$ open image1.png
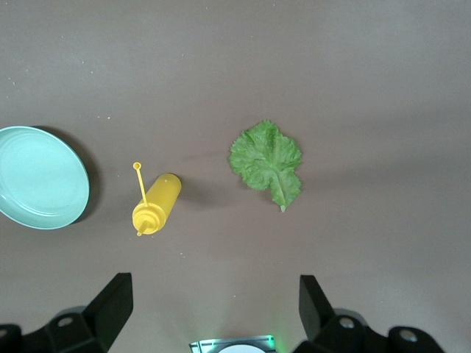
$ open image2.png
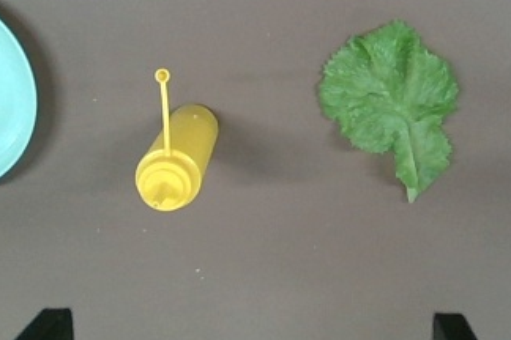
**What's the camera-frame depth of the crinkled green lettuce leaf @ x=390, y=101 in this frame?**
around 22.0 inches

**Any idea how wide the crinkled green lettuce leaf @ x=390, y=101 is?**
around 5.6 inches

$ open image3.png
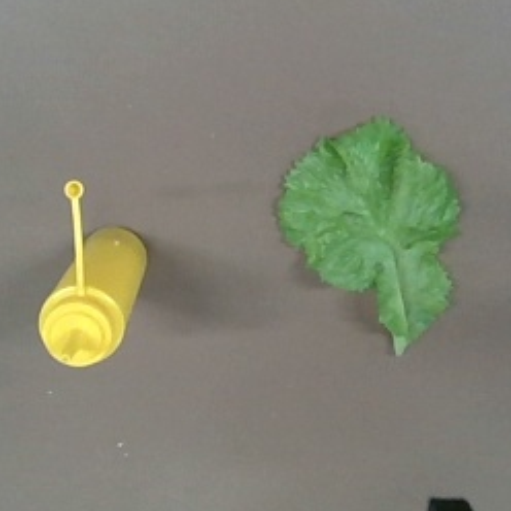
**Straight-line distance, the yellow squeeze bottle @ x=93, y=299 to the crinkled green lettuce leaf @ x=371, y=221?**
around 8.4 inches

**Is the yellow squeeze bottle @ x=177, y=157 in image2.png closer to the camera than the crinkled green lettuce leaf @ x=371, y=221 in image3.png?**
yes

